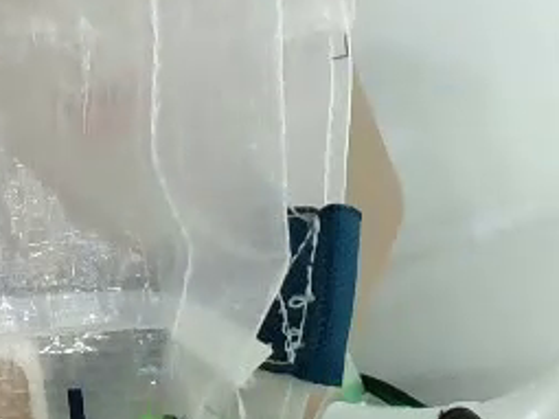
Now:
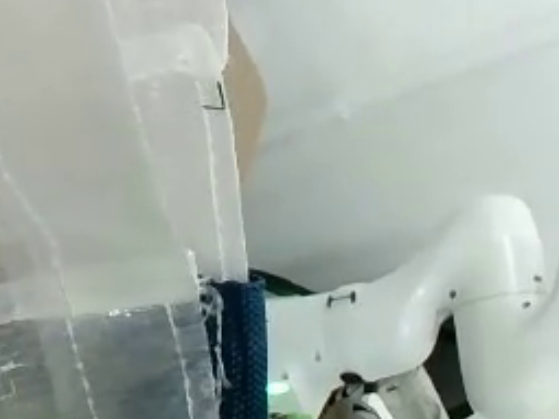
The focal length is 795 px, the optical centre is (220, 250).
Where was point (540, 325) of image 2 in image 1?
out of view
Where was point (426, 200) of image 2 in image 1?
[547, 332]
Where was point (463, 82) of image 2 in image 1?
out of view
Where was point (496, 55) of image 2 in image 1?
out of view
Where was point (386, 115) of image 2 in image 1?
[518, 241]
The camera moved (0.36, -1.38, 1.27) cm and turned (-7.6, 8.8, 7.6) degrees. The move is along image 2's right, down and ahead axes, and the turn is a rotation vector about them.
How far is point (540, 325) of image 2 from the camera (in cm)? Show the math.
Same point in image 1: out of view, so can't triangulate
Depth ≈ 77.7 cm
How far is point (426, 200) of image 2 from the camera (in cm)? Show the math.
Same point in image 1: (547, 332)
Lens distortion: too large to triangulate
Depth ≈ 177.1 cm
